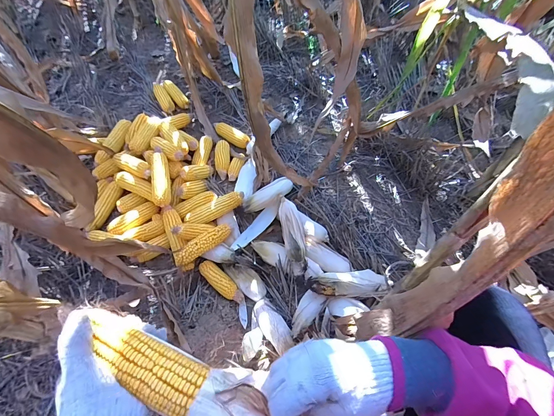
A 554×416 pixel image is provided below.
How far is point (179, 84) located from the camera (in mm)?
1342

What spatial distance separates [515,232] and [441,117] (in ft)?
3.714

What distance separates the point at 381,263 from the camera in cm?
81.9

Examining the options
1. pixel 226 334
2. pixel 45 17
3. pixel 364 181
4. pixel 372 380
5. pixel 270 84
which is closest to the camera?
pixel 372 380

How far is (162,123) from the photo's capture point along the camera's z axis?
1032 mm

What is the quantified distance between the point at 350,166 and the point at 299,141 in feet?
0.754

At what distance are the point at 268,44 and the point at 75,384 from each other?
1475mm

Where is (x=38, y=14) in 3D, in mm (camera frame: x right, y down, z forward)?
(-1398, -1132, 1634)

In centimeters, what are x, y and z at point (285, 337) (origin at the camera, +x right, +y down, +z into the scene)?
(2.2, 33.7, 72.5)

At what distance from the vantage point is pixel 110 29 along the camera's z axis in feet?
4.567

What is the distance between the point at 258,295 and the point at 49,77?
139.4 cm

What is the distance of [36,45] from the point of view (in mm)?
1417

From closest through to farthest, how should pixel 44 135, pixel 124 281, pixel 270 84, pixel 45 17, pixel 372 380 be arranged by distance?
1. pixel 372 380
2. pixel 44 135
3. pixel 124 281
4. pixel 270 84
5. pixel 45 17

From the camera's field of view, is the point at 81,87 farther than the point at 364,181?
Yes

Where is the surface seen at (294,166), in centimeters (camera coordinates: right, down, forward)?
(6.2, -14.8, 100.5)

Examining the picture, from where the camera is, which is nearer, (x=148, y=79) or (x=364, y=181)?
(x=364, y=181)

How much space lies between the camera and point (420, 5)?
46.09 inches

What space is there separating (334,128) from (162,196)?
2.453 feet

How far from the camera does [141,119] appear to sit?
1.049 meters

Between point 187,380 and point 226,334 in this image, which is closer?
point 187,380

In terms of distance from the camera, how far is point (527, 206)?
7.65 inches

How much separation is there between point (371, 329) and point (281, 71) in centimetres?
118.9

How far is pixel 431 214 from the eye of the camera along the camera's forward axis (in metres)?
0.940
